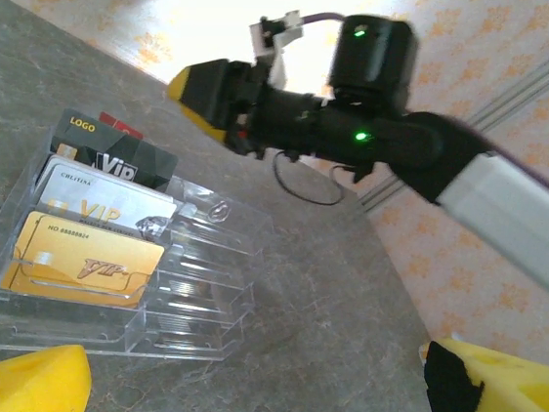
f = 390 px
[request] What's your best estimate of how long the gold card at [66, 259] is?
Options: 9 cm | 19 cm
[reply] 9 cm
